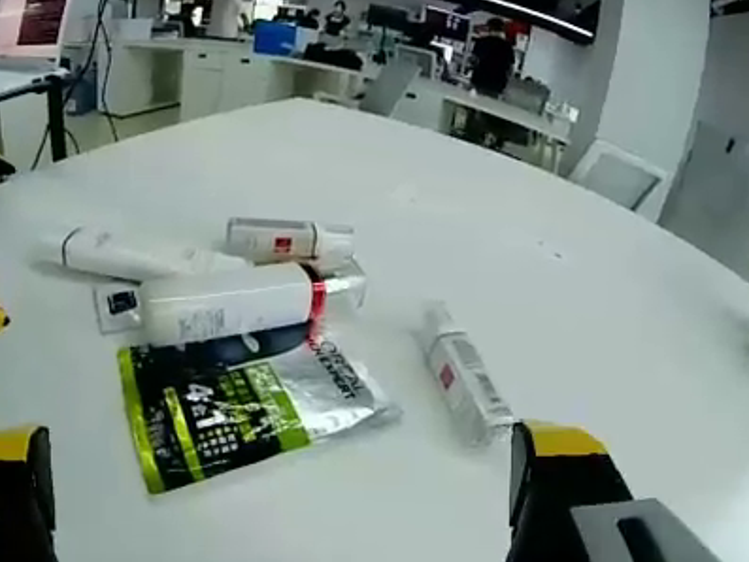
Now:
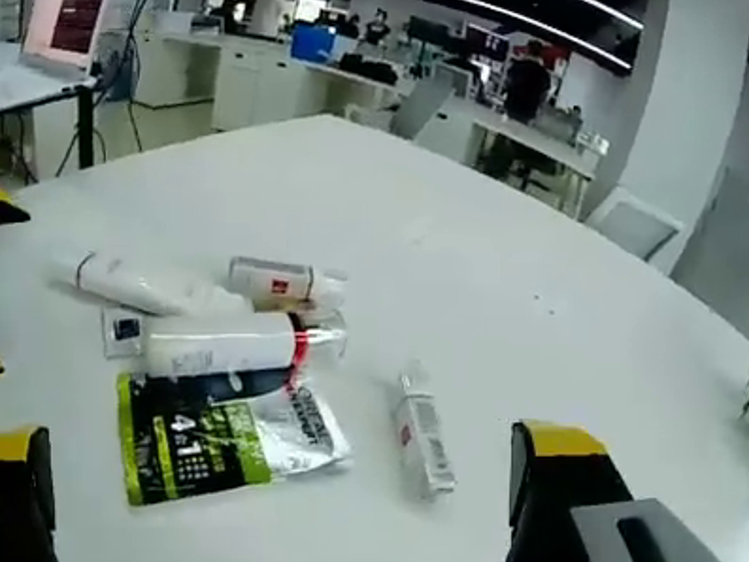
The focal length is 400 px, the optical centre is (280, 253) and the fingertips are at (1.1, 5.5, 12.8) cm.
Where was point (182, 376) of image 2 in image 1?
[190, 342]
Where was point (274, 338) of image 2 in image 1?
[290, 289]
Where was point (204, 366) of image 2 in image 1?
[215, 328]
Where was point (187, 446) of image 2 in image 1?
[208, 416]
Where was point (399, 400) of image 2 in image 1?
[431, 342]
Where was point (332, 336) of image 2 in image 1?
[349, 285]
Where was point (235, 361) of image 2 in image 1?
[248, 320]
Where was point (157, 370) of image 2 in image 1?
[162, 338]
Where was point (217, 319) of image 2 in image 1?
[224, 276]
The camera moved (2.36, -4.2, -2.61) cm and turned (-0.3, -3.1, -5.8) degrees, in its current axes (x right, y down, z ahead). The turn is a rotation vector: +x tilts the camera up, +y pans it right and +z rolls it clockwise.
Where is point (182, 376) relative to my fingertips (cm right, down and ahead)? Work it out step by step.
In image 1: (190, 342)
Lens distortion: too large to triangulate
Estimated depth: about 30.2 cm
Right of the camera: about -7.9 cm
Down from the camera: about 9.8 cm
Offset = (right, down, depth) - fingertips = (-7.9, 9.8, 30.2) - (1.1, 5.5, 12.8) = (-9.0, 4.3, 17.4) cm
Between the fingers? no
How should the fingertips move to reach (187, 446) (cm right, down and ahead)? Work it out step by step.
In image 1: (208, 416)
Lens distortion: too large to triangulate
Estimated depth: about 24.6 cm
Right of the camera: about -6.4 cm
Down from the camera: about 13.2 cm
Offset = (right, down, depth) - fingertips = (-6.4, 13.2, 24.6) - (1.1, 5.5, 12.8) = (-7.5, 7.7, 11.8) cm
Between the fingers? no
